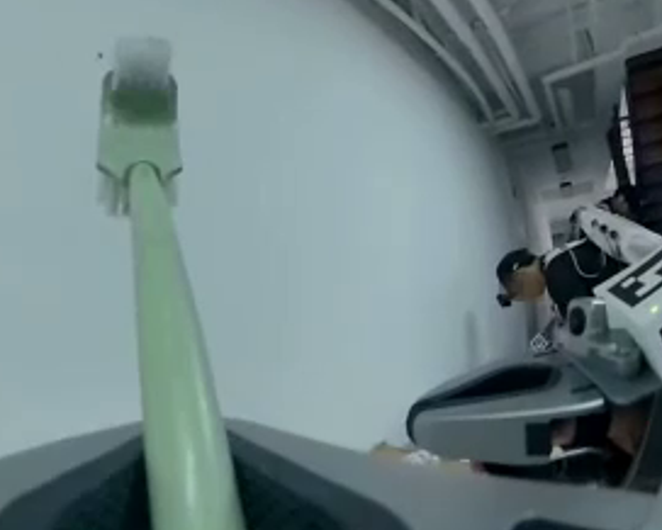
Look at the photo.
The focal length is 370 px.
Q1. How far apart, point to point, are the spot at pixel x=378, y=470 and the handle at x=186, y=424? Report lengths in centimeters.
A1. 4.9

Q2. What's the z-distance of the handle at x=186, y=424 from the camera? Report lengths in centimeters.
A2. 8.6

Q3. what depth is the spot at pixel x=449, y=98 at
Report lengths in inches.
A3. 98.7

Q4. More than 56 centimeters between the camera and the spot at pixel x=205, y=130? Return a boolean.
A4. true

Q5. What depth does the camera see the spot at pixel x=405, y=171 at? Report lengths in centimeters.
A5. 161.3

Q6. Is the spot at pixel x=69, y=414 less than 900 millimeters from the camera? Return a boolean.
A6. true

